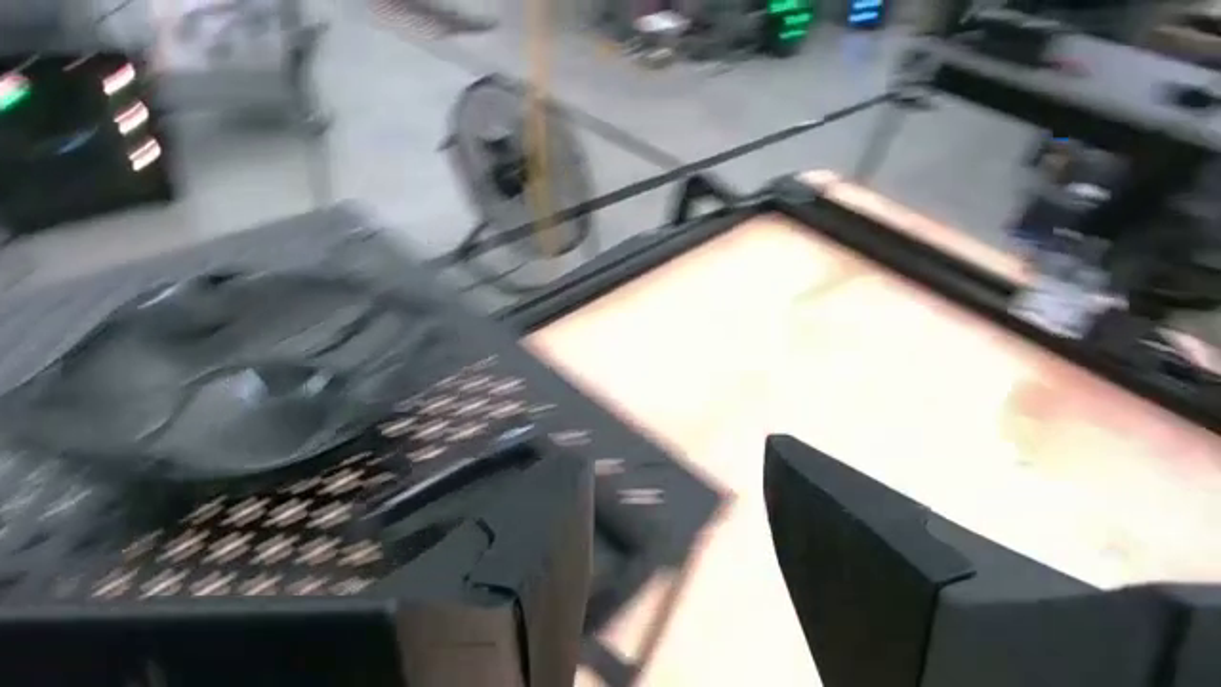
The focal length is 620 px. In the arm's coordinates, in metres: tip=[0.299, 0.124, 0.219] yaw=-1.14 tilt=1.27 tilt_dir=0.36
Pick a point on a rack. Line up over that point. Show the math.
Rack: pixel (283, 521)
Where the gripper would land: below the picture
Offset right in the picture ≈ -0.088 m
Offset up in the picture ≈ 0.028 m
Picture right, in the arm's axes = (cos(yaw), sin(yaw)) = (cos(-1.14), sin(-1.14)) = (0.418, -0.909)
Picture up, in the arm's axes = (-sin(yaw), cos(yaw)) = (0.909, 0.418)
Move = offset right × picture right + offset up × picture up = -0.088 × (0.418, -0.909) + 0.028 × (0.909, 0.418) = (-0.011, 0.092) m
Goal = tip + move = (0.299, 0.124) + (-0.011, 0.092) = (0.288, 0.216) m
Length of the move = √((-0.011)² + 0.092²) = 0.093 m
Lined up before the move (within 0.02 m)? 0.093 ≥ 0.02, so no
